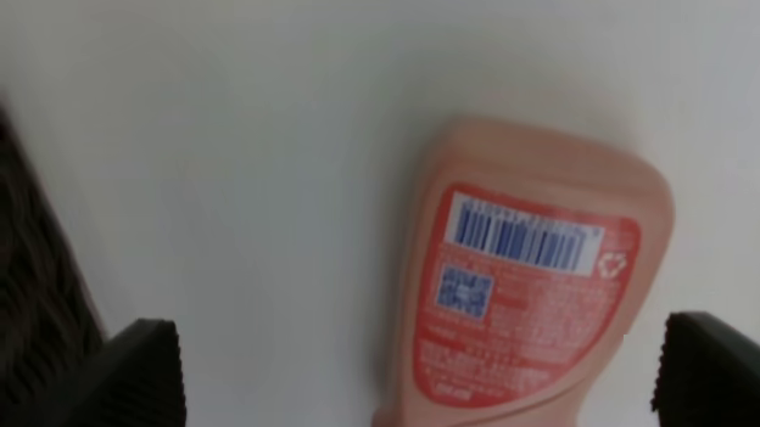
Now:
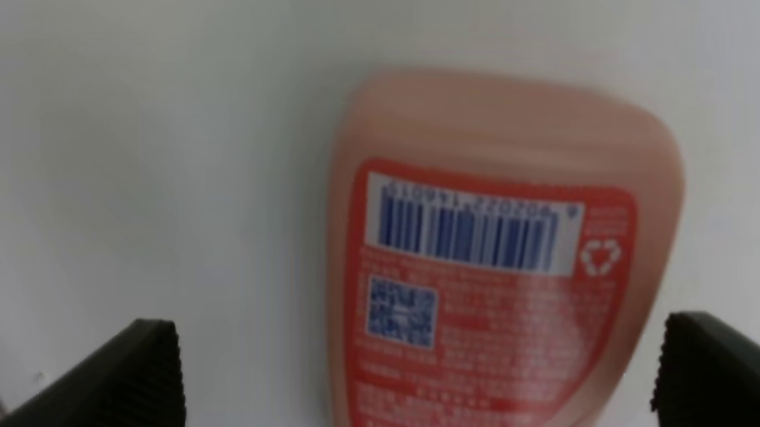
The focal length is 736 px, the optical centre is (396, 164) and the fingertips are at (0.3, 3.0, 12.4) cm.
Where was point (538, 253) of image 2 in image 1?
[569, 259]
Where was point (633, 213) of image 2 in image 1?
[638, 237]
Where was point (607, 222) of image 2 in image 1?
[619, 241]
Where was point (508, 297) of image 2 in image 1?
[543, 287]
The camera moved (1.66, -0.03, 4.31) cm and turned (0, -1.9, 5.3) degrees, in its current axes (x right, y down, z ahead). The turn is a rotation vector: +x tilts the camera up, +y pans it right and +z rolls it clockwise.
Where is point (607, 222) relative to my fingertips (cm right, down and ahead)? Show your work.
Match in image 1: (619, 241)
Lens distortion: too large to triangulate
Estimated depth: about 11.9 cm
Right of the camera = (x - centre x) * depth / focal length = (607 - 396) * 11.9 / 736 = 3.4 cm
Down from the camera = (y - centre y) * depth / focal length = (222 - 164) * 11.9 / 736 = 0.9 cm
Offset = (right, down, depth) - fingertips = (3.4, 0.9, 11.9) - (0.3, 3.0, 12.4) = (3.1, -2.1, -0.5) cm
If I closed now, would that point be between the fingertips? no
